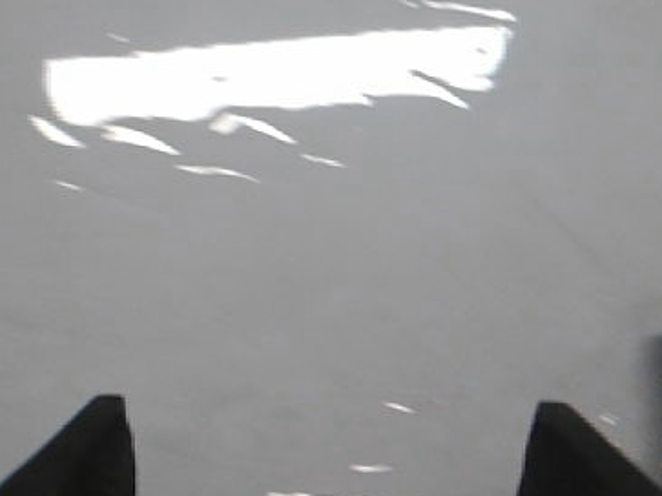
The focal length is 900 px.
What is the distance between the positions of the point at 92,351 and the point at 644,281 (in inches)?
5.87

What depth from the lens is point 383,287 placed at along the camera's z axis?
226 millimetres

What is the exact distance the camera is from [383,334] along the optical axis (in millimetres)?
222

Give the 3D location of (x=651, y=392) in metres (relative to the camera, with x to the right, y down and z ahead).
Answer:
(0.085, 0.038, 0.242)

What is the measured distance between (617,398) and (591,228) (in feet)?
0.15

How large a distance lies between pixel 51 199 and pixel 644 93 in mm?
173

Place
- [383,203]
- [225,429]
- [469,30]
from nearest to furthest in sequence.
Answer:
[225,429], [383,203], [469,30]

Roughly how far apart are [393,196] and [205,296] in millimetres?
56

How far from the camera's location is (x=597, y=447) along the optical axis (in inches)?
3.93

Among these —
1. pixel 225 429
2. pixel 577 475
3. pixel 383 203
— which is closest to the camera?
pixel 577 475

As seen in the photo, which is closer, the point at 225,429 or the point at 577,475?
the point at 577,475

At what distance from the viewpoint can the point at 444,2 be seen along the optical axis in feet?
0.83

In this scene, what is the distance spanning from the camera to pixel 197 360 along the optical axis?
0.21 meters

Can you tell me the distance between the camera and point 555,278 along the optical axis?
0.24 m

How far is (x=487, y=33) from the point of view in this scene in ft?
0.84

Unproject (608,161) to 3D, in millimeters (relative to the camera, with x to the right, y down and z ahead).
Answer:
(80, -25, 258)

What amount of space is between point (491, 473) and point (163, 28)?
0.14 metres

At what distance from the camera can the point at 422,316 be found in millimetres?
227

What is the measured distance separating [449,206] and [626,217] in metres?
0.06

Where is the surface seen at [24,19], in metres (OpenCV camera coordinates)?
(-0.073, -0.055, 0.213)

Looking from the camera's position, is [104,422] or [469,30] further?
[469,30]

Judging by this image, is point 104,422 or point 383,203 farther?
point 383,203

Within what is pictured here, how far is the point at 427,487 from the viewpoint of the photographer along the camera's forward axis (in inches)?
8.50
